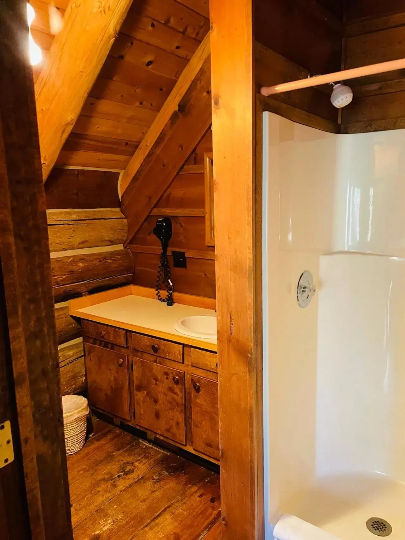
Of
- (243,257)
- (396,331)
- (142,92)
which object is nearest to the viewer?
(243,257)

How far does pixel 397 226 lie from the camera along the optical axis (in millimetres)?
1931

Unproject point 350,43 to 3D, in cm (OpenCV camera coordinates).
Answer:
(68, -103, 194)

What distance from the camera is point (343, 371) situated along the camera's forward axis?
204 cm

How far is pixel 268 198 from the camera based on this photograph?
1.50m

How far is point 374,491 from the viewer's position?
6.39 ft

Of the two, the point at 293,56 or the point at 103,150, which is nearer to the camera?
the point at 293,56

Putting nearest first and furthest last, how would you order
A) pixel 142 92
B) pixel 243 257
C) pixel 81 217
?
pixel 243 257, pixel 142 92, pixel 81 217

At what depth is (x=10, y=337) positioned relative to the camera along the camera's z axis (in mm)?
739

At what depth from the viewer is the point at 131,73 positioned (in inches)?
86.2

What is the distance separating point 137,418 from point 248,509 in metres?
1.05

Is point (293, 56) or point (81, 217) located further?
point (81, 217)

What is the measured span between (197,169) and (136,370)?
126 centimetres

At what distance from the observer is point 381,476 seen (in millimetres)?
2023

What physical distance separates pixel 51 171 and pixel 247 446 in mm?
1879

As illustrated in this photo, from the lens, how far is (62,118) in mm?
2082

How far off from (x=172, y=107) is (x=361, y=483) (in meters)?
2.22

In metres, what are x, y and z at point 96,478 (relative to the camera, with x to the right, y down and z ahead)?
(-0.58, 1.13, 2.31)

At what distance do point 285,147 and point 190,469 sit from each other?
181cm

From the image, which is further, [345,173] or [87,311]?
[87,311]

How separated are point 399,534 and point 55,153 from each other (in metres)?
2.37

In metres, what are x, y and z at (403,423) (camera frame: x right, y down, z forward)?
(0.94, 0.71, 1.98)

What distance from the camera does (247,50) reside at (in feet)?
4.49
